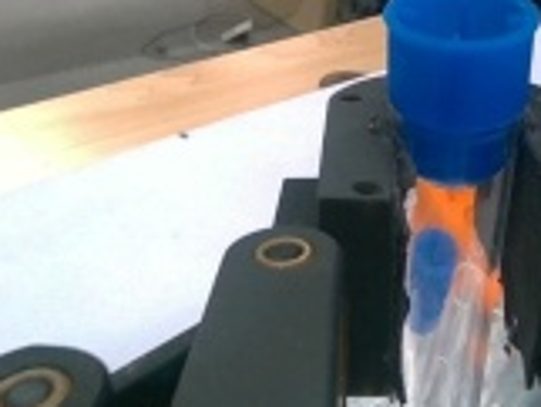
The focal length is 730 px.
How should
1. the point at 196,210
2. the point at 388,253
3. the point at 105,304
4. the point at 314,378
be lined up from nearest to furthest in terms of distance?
the point at 314,378
the point at 388,253
the point at 105,304
the point at 196,210

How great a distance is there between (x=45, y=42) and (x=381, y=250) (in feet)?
6.613

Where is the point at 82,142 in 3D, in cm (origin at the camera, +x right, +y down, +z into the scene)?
(-10.7, -3.6, 44.0)

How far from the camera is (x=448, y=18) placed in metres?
0.093

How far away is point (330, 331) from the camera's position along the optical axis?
0.063 metres

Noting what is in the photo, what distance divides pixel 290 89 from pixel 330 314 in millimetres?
451

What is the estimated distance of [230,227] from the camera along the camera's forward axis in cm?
35.6

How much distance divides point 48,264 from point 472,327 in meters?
0.266

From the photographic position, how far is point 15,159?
42.3cm

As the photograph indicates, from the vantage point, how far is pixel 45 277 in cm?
32.5

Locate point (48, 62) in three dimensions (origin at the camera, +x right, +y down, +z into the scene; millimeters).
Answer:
(-543, -355, 1876)

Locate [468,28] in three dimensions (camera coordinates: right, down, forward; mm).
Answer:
(26, -23, 93)

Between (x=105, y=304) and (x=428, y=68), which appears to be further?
(x=105, y=304)

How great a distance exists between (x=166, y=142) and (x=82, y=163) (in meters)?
0.051

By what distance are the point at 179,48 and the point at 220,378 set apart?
1.957 meters

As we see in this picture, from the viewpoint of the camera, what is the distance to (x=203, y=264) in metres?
0.336

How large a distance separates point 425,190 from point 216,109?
1.294 ft

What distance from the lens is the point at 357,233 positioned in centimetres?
7.9

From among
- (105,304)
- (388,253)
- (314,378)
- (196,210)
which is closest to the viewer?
(314,378)

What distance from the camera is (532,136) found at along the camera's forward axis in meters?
0.087

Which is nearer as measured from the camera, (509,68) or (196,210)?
(509,68)

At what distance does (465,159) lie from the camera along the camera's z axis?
8.9 cm

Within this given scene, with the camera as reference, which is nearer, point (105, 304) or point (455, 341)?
point (455, 341)
